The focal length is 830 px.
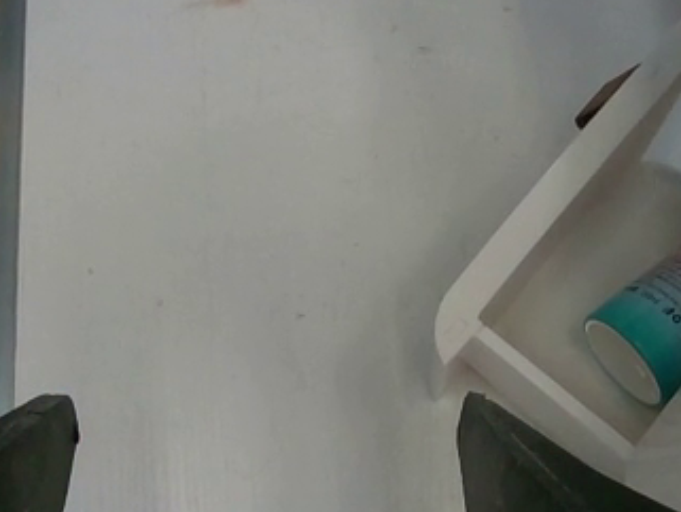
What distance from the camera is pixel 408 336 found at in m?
0.367

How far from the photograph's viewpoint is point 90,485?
13.93 inches

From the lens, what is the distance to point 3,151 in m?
0.418

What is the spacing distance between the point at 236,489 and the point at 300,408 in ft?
0.145

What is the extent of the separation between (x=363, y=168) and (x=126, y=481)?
0.586 ft

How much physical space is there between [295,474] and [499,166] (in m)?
0.168

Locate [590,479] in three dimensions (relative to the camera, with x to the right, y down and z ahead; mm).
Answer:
(31, 28, 104)

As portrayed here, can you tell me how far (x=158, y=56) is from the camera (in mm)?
425

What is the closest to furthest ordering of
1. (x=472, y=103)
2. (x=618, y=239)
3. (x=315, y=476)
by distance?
(x=315, y=476), (x=618, y=239), (x=472, y=103)

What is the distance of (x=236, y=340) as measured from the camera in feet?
1.219

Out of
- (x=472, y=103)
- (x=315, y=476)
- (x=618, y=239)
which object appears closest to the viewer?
(x=315, y=476)

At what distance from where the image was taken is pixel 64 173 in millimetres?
407

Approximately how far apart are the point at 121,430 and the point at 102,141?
0.144m

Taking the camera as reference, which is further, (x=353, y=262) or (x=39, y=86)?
(x=39, y=86)

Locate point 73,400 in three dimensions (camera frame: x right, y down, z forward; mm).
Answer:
(-121, 65, 365)

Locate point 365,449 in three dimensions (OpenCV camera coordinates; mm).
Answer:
(11, 83, 352)

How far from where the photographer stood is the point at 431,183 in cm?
39.1

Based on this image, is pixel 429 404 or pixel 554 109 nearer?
pixel 429 404

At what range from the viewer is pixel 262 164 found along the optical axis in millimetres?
400

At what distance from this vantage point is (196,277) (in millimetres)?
383

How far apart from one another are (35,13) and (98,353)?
0.191m

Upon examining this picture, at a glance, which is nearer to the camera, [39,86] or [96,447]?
[96,447]

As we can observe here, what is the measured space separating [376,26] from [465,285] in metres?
0.178
